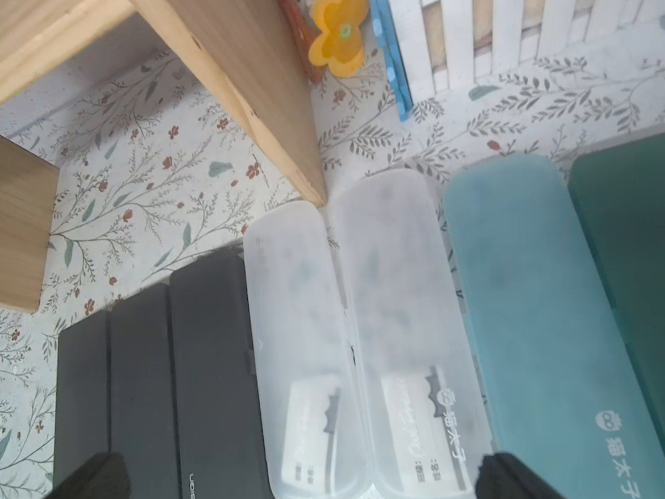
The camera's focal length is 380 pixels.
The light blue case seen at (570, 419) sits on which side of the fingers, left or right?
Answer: right
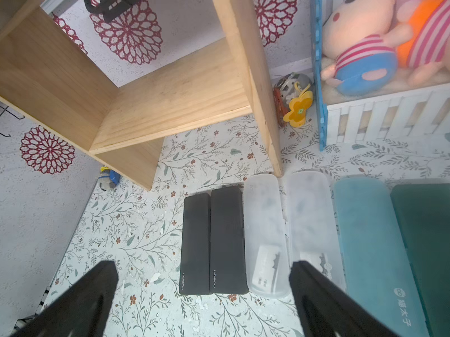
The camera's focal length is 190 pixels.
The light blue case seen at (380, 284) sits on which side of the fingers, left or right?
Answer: right
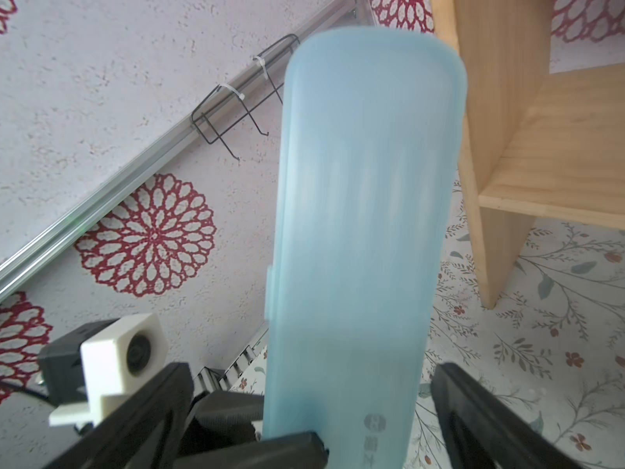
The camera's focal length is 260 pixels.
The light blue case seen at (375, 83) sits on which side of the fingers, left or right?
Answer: right
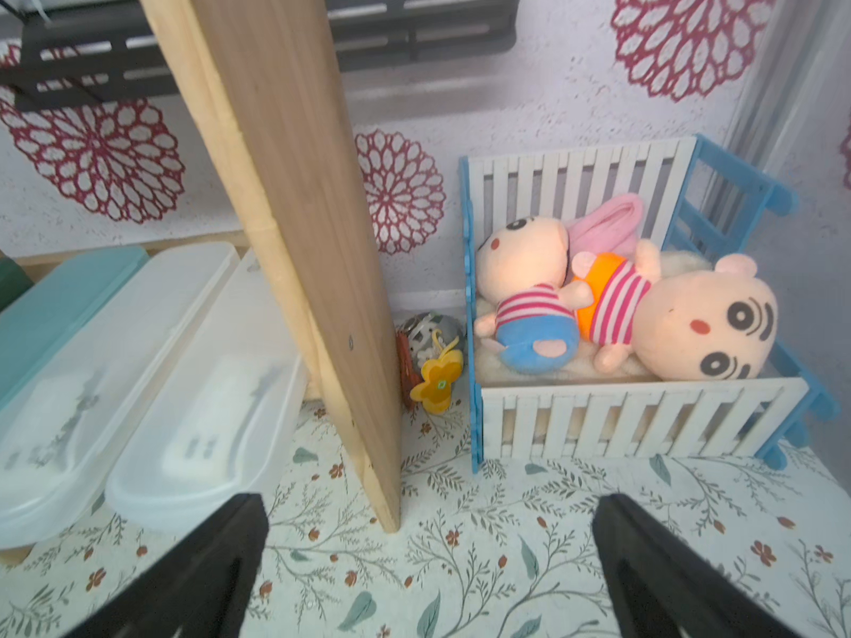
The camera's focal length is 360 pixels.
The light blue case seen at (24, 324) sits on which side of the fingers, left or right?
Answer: left
